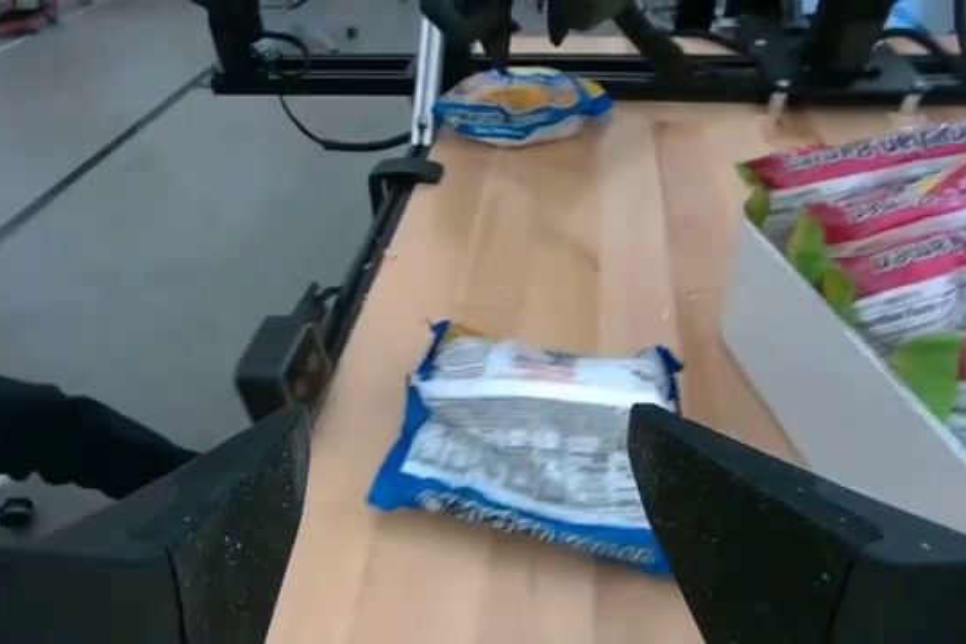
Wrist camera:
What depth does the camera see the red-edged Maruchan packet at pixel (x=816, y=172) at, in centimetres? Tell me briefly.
About 26.3 cm from the camera.
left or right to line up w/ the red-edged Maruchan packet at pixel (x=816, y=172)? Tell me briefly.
Right, no doubt.
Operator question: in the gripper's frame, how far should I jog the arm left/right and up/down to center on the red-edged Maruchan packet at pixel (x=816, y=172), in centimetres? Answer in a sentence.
Shift 17.1 cm right and 2.8 cm up.
